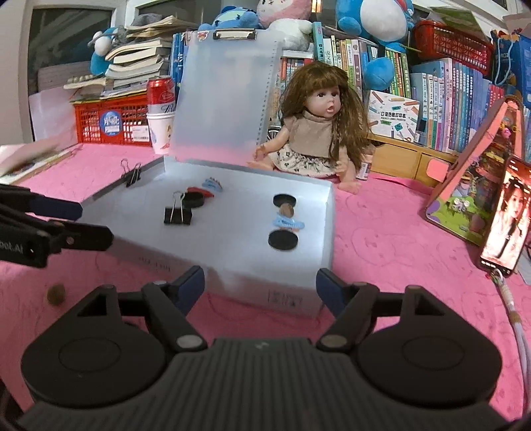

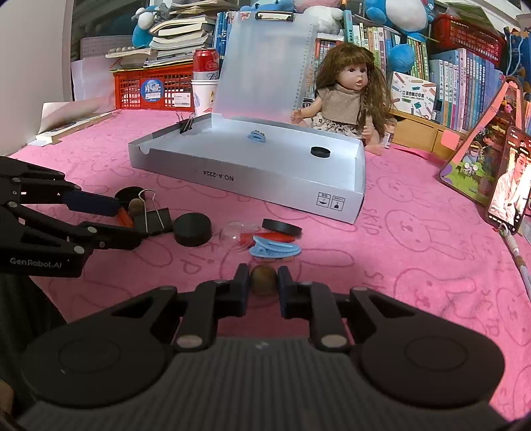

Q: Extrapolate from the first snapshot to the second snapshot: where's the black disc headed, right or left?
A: left
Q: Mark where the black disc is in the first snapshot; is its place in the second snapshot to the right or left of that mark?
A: left
